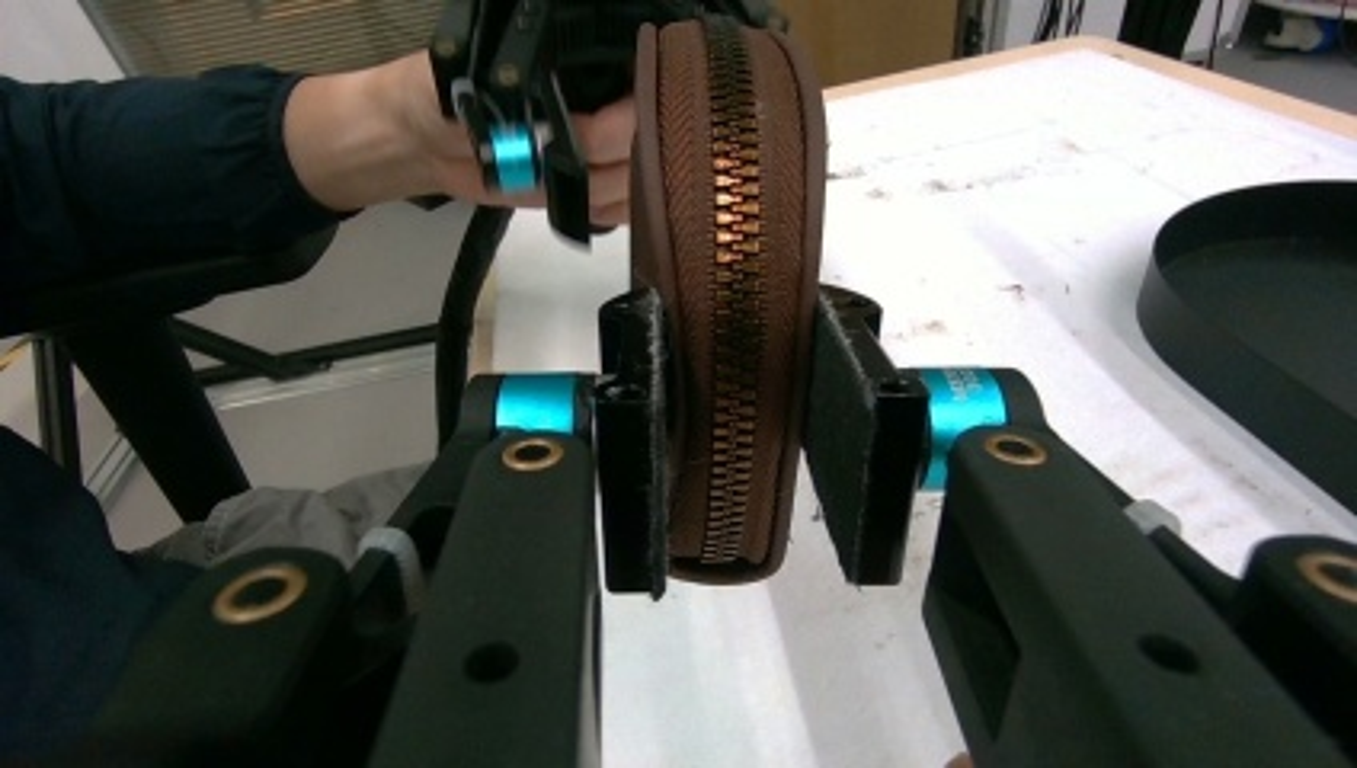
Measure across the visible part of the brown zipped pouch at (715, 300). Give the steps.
True size ≈ 2.4 cm
Opposite edges: (661, 298), (815, 304)
Size in the image = √((815 − 661)² + (304 − 298)²) = 154 px
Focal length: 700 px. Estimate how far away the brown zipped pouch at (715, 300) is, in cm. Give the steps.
Distance = focal length × true size / size in the image = 700 × 2.4 / 154 = 10.9 cm
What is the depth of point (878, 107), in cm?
54.5
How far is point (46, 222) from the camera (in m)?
0.359
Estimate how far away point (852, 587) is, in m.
0.225
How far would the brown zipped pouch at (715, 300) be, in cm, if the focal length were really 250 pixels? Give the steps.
Distance = focal length × true size / size in the image = 250 × 2.4 / 154 = 3.9 cm
